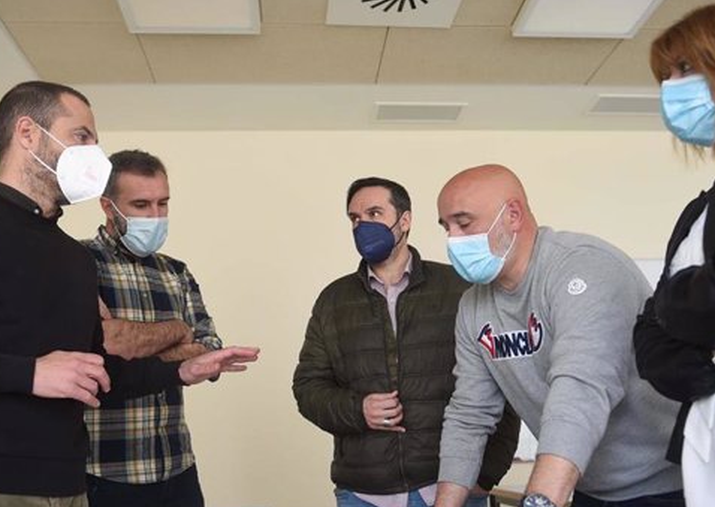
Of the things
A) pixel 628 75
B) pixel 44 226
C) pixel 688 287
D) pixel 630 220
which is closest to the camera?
pixel 688 287

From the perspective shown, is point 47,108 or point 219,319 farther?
point 219,319

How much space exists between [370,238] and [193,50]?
1.75 meters

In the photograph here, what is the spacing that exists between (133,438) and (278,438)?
2.32m

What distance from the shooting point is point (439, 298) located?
251 cm

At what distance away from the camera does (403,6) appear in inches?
138

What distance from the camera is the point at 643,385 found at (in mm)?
1643

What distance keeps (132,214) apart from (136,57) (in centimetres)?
165

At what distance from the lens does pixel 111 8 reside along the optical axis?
3515 millimetres

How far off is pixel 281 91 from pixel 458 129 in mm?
1144

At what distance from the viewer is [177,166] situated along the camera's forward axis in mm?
4856

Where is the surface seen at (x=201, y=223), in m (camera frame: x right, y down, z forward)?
(-0.87, -0.17, 4.81)

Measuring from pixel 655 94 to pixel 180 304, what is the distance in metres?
2.94

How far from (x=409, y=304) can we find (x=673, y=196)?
317cm

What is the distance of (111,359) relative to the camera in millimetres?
2065

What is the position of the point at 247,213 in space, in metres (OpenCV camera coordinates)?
(-0.62, -0.23, 4.84)

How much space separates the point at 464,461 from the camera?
1.81m

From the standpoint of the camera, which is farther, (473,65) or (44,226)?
(473,65)

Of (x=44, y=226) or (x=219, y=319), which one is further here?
(x=219, y=319)

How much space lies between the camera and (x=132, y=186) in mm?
2587

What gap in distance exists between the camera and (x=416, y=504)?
231 centimetres

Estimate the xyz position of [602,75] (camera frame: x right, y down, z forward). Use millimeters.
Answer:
(1215, -884, 4268)

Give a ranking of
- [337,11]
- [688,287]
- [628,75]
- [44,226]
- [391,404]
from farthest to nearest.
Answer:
1. [628,75]
2. [337,11]
3. [391,404]
4. [44,226]
5. [688,287]
